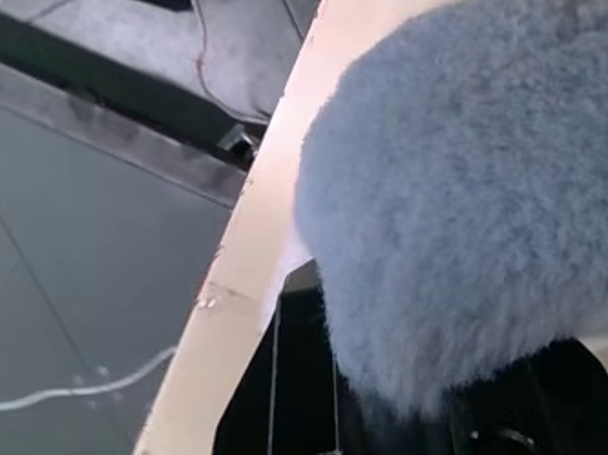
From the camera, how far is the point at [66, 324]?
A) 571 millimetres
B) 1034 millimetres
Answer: B
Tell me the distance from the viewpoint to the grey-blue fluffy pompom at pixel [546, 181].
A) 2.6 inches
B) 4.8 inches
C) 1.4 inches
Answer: A
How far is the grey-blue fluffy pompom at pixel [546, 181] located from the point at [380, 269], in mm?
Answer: 17 millimetres
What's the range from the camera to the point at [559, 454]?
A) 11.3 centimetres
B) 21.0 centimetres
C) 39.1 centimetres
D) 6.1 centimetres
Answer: D
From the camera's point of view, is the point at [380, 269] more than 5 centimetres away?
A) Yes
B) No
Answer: A
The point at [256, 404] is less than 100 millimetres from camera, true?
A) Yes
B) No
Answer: A
